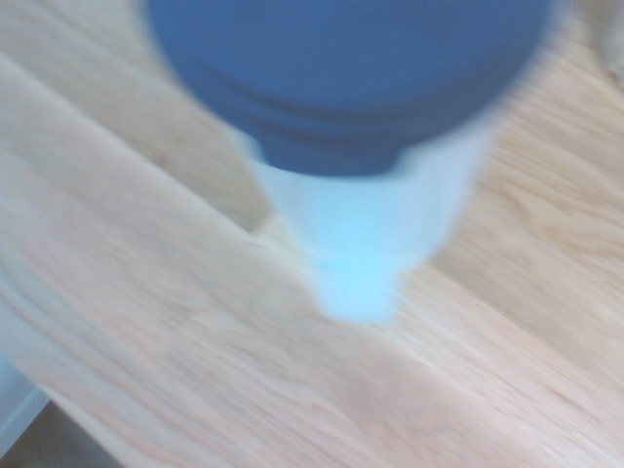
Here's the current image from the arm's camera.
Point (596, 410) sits 12.7 inches from the camera.
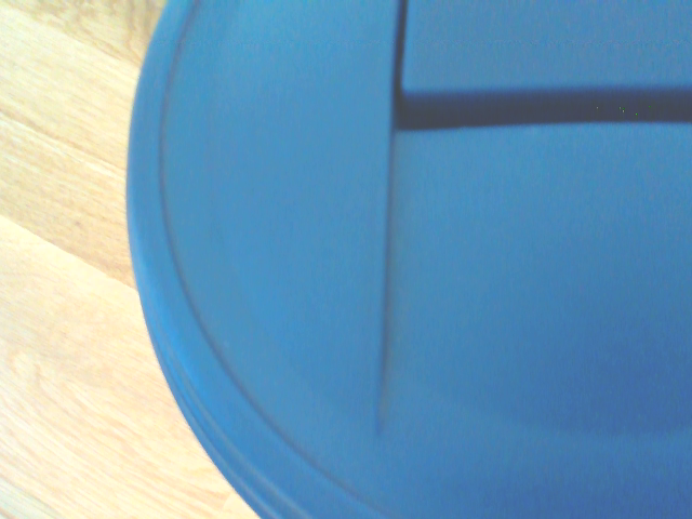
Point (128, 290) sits 12.5 inches from the camera.
